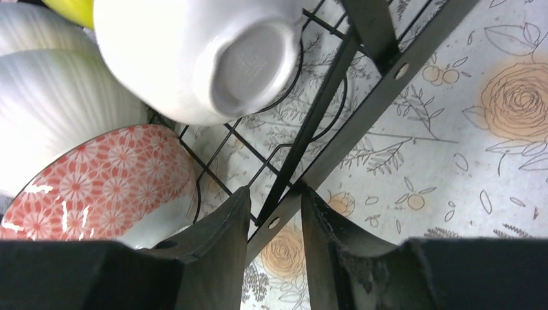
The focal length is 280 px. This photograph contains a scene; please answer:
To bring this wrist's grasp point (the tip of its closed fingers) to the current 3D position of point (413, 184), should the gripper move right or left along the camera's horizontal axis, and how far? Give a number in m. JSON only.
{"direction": "right", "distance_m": 0.084}

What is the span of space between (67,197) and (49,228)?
0.017m

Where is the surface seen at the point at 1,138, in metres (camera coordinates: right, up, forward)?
(-0.140, 0.010, 0.141)

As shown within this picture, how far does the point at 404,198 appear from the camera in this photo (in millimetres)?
171

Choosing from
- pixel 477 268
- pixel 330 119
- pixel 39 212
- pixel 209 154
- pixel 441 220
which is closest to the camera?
pixel 477 268

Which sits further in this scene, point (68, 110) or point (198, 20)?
point (68, 110)

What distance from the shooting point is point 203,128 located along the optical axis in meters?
0.240

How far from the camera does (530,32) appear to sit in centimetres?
14.5

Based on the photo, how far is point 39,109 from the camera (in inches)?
5.72

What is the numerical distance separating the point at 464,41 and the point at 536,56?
0.110 ft

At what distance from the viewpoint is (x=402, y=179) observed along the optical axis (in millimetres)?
171

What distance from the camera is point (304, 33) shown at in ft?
0.656

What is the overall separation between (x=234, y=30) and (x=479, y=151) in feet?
0.476

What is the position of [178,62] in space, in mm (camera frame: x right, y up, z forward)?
(-38, 37, 108)

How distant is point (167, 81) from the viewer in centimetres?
11.4

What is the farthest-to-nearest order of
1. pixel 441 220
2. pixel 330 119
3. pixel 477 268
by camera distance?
pixel 330 119 → pixel 441 220 → pixel 477 268

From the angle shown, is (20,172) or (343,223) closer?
(343,223)

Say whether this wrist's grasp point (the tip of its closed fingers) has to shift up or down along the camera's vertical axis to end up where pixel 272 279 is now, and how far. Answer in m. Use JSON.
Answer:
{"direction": "down", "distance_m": 0.073}

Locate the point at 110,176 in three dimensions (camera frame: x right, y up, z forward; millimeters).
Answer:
(-89, -10, 149)

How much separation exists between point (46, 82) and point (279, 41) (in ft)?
0.421

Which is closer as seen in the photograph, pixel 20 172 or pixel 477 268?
pixel 477 268

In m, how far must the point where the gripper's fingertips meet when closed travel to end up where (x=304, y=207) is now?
0.030

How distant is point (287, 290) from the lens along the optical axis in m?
0.205

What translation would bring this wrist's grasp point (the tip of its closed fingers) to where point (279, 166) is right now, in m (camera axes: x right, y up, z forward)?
(0.003, 0.012, 0.059)

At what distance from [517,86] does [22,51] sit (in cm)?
26.4

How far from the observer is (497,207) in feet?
0.493

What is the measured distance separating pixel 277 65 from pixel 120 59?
0.221ft
